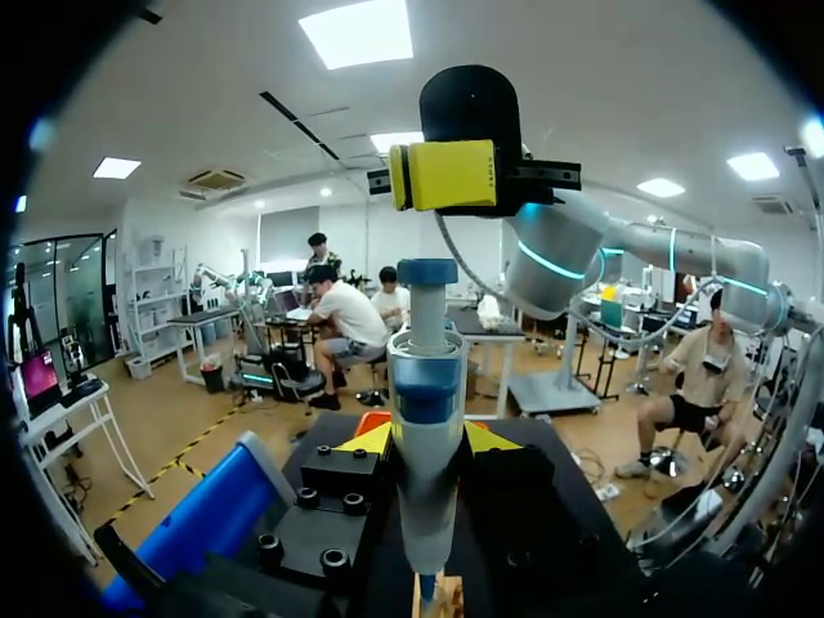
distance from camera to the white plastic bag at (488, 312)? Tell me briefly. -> The camera is 220.5 cm from the white plastic bag at (488, 312).
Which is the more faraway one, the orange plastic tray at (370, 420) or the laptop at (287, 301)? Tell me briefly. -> Farther: the laptop
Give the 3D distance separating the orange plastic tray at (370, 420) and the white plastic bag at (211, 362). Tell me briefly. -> They're about 258.2 cm apart.
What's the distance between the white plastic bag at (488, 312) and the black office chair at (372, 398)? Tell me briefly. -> Around 128.5 cm, point to point.
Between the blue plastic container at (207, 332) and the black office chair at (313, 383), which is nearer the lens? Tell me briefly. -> The closer one is the black office chair.
